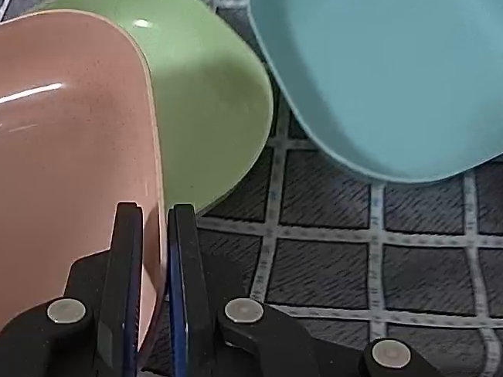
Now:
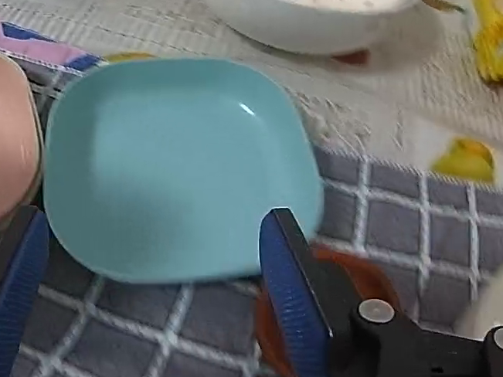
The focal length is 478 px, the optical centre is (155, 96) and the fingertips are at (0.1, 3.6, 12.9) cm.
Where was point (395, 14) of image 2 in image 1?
out of view
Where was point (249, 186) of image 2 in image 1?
[473, 52]
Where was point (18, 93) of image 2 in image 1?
[181, 12]
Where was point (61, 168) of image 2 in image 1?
[282, 75]
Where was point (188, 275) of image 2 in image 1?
[465, 162]
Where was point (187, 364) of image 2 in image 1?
[497, 260]
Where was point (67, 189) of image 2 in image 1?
[298, 98]
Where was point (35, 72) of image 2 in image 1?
out of view
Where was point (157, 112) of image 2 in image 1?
out of view
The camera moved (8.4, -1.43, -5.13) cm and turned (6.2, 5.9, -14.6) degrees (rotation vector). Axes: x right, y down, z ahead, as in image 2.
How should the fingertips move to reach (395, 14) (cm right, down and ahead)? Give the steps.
Match in image 1: out of view, so can't triangulate
Estimated depth ≈ 28.9 cm
Right of the camera ≈ 16.2 cm
Down from the camera ≈ -5.6 cm
From the fingertips = (right, down, depth) - fingertips = (16.2, -5.6, 28.9) - (0.1, 3.6, 12.9) = (16.1, -9.2, 16.0) cm
Would closing now pinch that exact spot? no
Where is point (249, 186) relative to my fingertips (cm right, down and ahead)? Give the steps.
Match in image 1: (473, 52)
Lens distortion: too large to triangulate
Estimated depth ≈ 26.4 cm
Right of the camera ≈ 5.3 cm
Down from the camera ≈ 5.1 cm
From the fingertips = (right, down, depth) - fingertips = (5.3, 5.1, 26.4) - (0.1, 3.6, 12.9) = (5.2, 1.5, 13.5) cm
Would closing now pinch that exact spot? no
